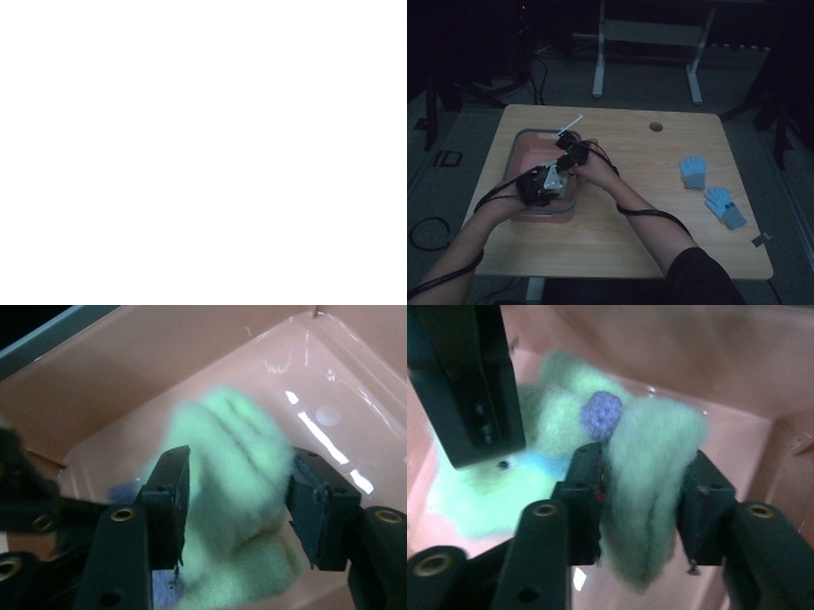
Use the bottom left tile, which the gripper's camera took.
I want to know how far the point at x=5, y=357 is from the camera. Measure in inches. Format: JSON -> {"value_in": 6}
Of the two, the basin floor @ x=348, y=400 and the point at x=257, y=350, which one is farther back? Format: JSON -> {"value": "point at x=257, y=350"}
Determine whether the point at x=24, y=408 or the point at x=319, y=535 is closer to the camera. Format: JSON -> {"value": "point at x=319, y=535"}
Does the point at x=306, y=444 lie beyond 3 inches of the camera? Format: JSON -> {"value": true}
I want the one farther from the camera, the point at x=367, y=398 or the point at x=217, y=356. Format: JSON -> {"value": "point at x=217, y=356"}
